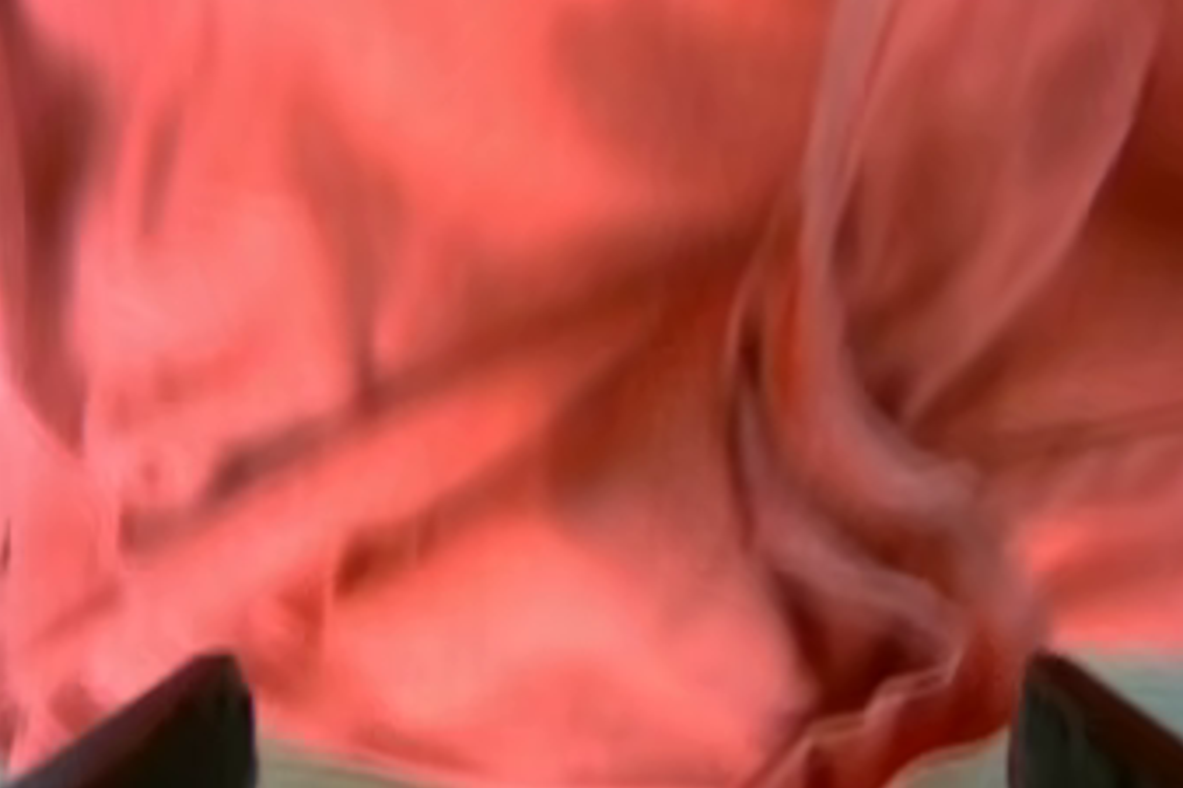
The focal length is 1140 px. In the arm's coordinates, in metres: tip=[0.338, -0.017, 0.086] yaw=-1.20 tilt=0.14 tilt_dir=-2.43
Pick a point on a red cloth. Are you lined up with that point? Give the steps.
Red cloth: at (761, 264)
Spot straight below the gripper: (611, 222)
Error right in the picture ≈ 0.021 m
Error up in the picture ≈ -0.006 m
Picture right, in the arm's axes = (cos(yaw), sin(yaw)) = (cos(-1.20), sin(-1.20)) = (0.362, -0.932)
Picture up, in the arm's axes = (-sin(yaw), cos(yaw)) = (0.932, 0.362)
Move = error right × picture right + error up × picture up = 0.021 × (0.362, -0.932) + (-0.006) × (0.932, 0.362) = (0.002, -0.022) m
New position = tip + move = (0.338, -0.017) + (0.002, -0.022) = (0.340, -0.039) m
Distance to move = √(0.002² + (-0.022)²) = 0.022 m
Lined up (within 0.02 m)? 0.022 ≥ 0.02, so no
